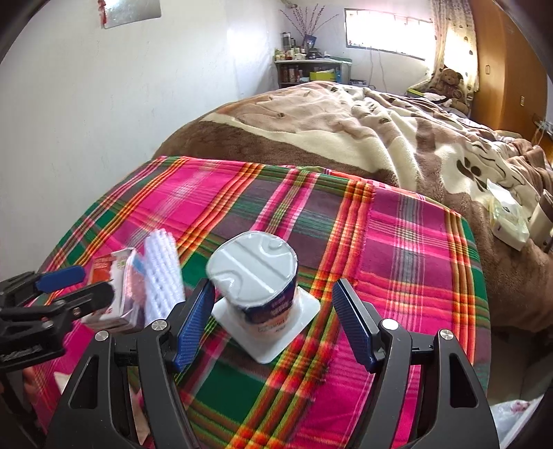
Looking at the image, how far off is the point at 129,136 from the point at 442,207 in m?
1.329

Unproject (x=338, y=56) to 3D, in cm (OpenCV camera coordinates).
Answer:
(73.4, -189.1, 166.4)

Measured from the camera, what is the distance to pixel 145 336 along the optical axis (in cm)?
6.3

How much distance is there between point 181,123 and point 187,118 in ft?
0.172

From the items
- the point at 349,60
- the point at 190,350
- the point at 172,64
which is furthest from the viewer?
the point at 349,60

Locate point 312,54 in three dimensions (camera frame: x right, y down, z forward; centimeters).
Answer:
(40.8, -173.6, 154.4)

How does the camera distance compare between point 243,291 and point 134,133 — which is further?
point 134,133

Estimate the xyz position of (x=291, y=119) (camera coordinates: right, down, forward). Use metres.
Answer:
(0.055, -0.312, 0.544)

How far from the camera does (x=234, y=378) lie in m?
0.112

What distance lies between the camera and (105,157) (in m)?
0.833

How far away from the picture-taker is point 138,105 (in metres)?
0.874

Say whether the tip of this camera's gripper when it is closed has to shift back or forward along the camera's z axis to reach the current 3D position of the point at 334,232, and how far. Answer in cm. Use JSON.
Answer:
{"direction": "forward", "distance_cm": 5.9}

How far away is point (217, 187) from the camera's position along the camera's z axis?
0.258 meters

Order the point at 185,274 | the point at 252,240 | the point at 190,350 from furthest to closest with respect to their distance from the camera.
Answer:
1. the point at 185,274
2. the point at 252,240
3. the point at 190,350

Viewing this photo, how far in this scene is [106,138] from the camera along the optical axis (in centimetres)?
79.6

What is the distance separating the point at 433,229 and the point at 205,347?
9.40 inches

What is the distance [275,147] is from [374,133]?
258 millimetres

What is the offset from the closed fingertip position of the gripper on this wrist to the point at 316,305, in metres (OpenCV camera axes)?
(0.031, 0.018, 0.014)

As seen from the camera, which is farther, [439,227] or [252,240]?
[439,227]

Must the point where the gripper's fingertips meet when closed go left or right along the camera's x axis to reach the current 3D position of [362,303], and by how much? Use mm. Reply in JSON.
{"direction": "right", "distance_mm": 40}

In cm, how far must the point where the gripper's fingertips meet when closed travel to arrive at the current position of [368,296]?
7.4

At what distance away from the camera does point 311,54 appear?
1.561m

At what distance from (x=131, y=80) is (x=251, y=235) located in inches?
50.69

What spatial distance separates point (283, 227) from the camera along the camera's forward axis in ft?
0.662

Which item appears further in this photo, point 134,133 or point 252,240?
point 134,133

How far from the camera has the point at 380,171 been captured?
1.146 ft

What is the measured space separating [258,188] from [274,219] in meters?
0.055
